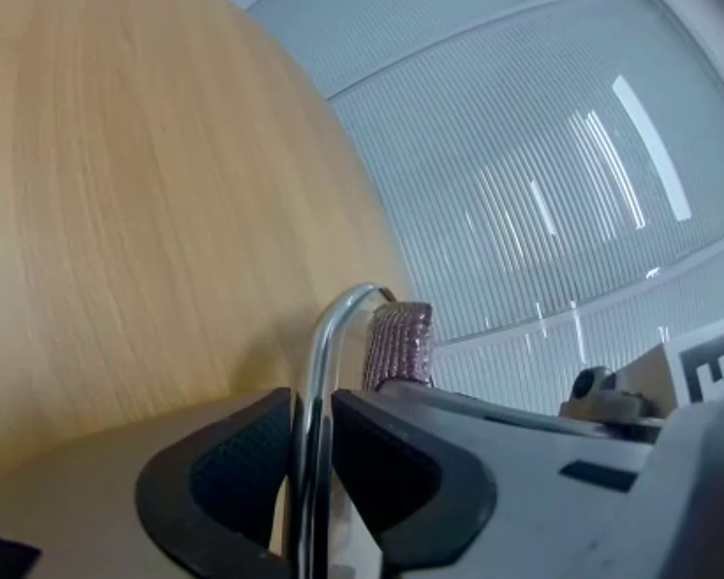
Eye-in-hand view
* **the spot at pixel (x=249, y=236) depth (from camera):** 18 centimetres.
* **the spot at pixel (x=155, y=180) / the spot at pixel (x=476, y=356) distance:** 95 centimetres.
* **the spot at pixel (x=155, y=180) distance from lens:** 11 centimetres.
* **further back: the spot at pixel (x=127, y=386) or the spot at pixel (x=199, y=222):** The spot at pixel (x=199, y=222).
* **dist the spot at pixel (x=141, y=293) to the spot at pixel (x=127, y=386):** 4 centimetres.
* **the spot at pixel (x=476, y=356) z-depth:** 87 centimetres.
